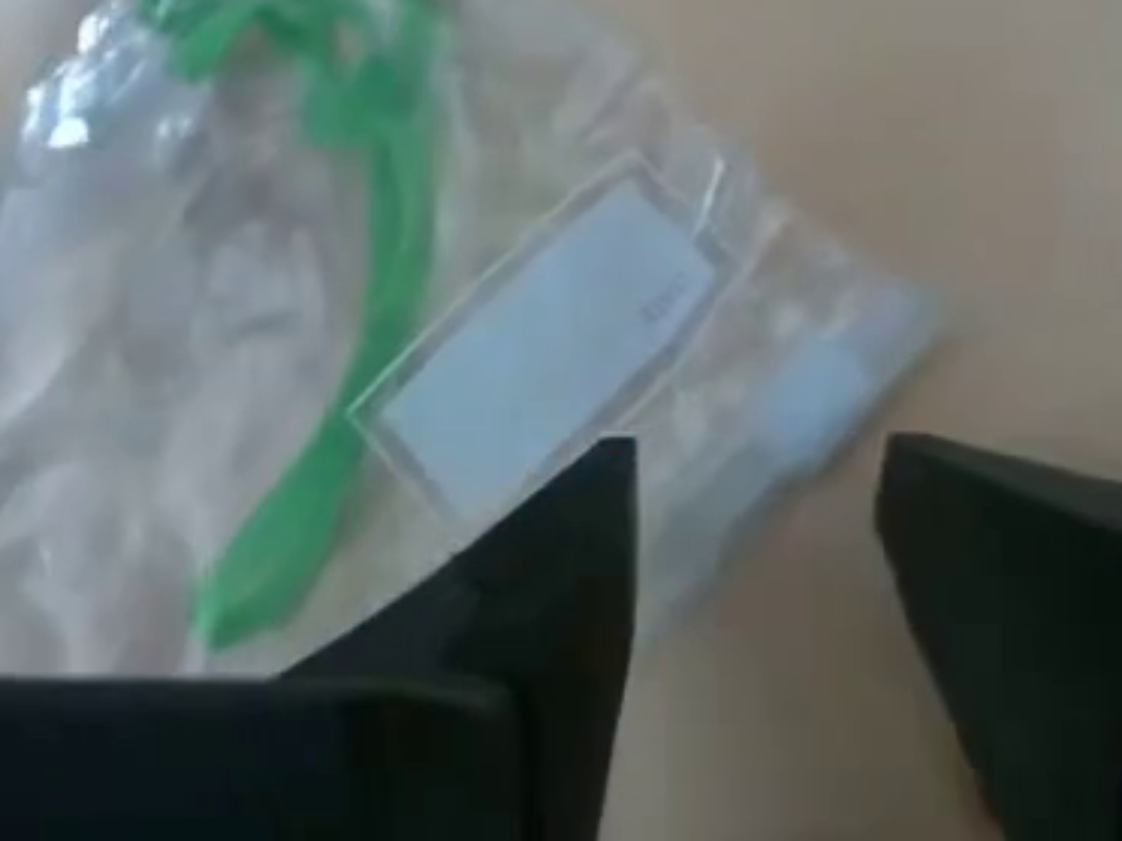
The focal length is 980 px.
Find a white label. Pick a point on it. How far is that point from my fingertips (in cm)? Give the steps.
Where the fingertips would meet: at (766, 471), depth ≈ 10.9 cm
White label: at (550, 354), depth ≈ 13.0 cm
Forward = object depth − fingertip depth = 13.0 − 10.9 = 2.1 cm
Right of the fingertips ≈ -2.7 cm
Down from the fingertips ≈ -1.2 cm
Distance = √(forward² + right² + down²) = √(2.1² + (-2.7)² + (-1.2)²) = 3.6 cm
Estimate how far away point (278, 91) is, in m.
0.162
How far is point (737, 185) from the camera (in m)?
0.126
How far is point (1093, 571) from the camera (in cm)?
7.1
